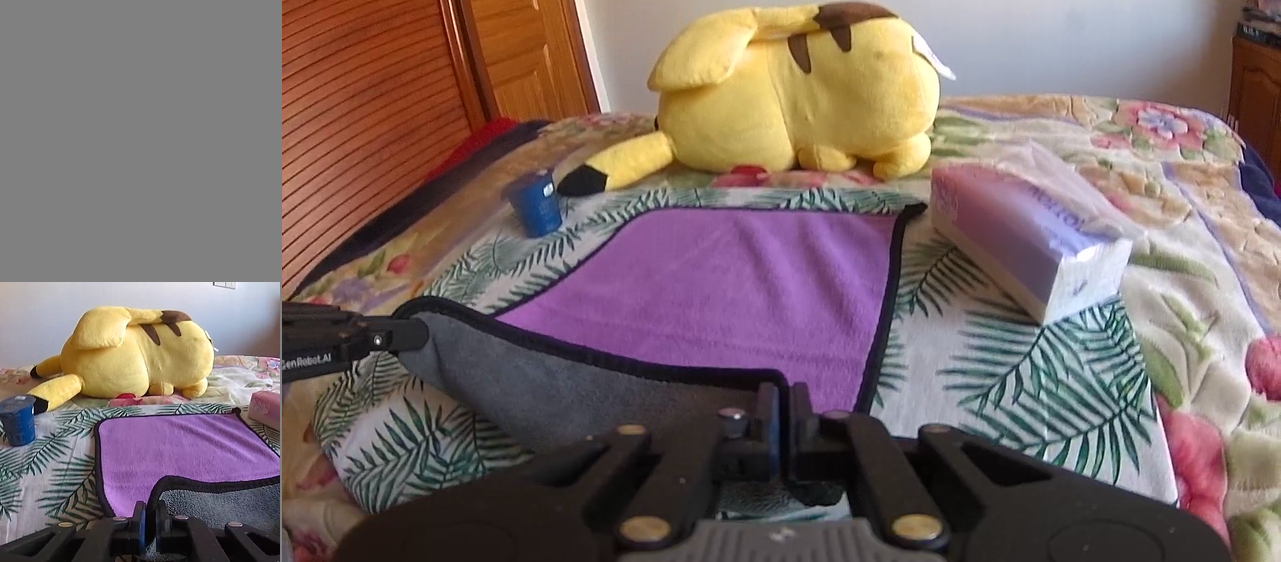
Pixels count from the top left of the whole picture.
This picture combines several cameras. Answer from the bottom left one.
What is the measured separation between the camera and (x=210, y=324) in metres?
1.569

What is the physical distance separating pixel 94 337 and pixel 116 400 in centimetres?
15.4

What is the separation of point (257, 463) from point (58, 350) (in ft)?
4.867

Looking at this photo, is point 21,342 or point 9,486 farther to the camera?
point 21,342

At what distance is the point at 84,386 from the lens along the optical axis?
21.24 inches

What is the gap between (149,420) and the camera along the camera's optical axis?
44.1cm

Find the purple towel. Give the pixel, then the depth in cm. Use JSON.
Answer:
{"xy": [183, 449], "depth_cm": 36.3}

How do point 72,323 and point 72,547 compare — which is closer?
point 72,547

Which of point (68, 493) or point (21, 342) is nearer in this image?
point (68, 493)

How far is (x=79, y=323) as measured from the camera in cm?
51.0

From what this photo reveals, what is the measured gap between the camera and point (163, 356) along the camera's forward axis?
1.904 ft

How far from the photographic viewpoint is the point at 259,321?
1573 millimetres

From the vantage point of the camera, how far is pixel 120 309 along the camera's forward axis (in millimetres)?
551

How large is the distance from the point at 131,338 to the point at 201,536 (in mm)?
541

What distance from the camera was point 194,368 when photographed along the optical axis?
1.947 ft

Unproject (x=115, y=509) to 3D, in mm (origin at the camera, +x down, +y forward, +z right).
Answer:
(93, 252, -27)

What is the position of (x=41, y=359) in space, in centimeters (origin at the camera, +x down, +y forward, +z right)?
(-43.5, 152.5, -66.2)

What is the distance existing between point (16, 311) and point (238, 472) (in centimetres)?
160.4
